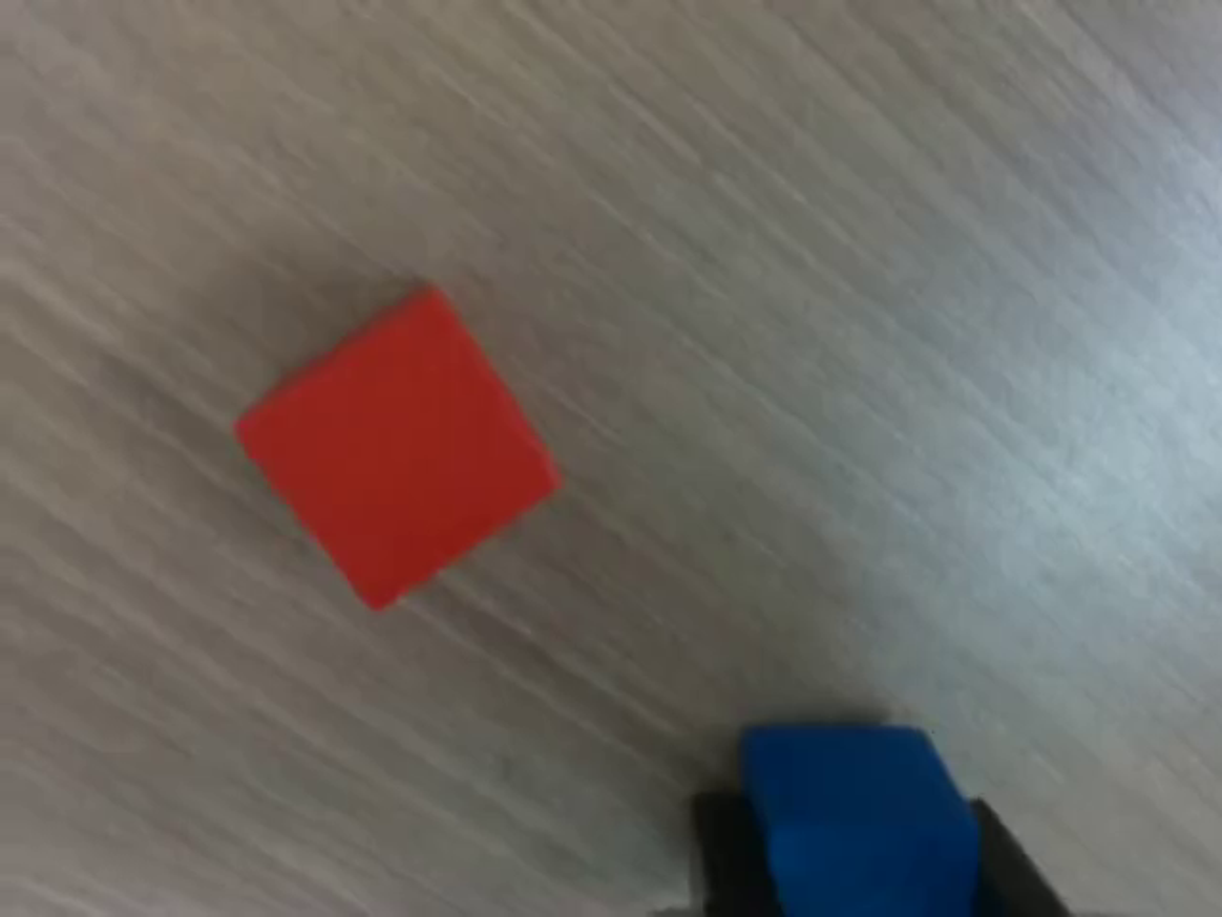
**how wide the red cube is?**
2.5 cm wide.

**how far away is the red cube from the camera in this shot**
Around 12.1 cm.

